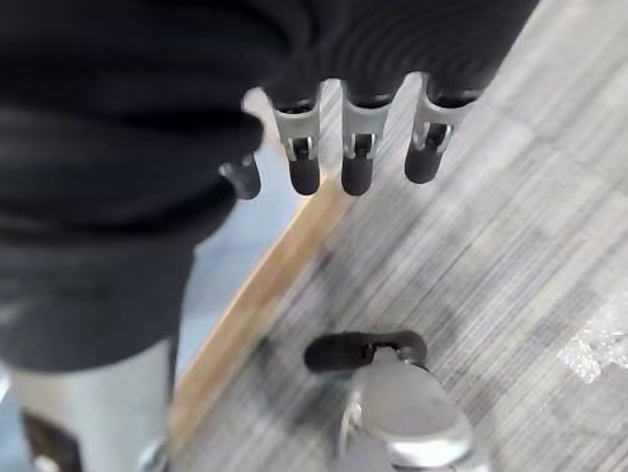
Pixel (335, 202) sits 0.584 m from the camera.
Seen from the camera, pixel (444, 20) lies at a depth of 0.082 m.
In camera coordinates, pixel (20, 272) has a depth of 0.049 m.
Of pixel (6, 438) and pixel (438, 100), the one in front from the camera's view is pixel (438, 100).
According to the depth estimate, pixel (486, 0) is 0.077 m from the camera.
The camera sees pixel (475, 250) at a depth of 0.573 m.
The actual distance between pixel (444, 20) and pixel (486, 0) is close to 0.008 m.
